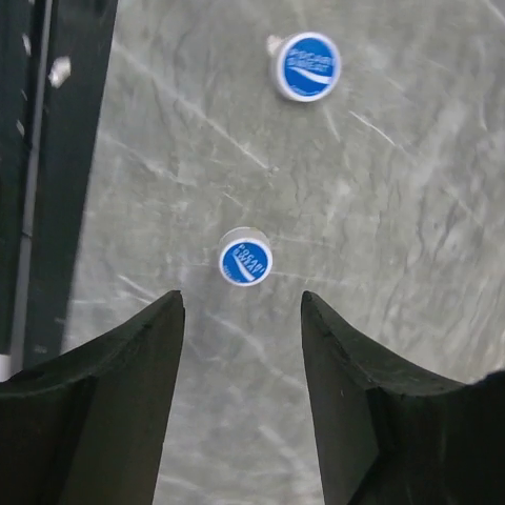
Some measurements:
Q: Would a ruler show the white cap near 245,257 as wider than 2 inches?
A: Nope
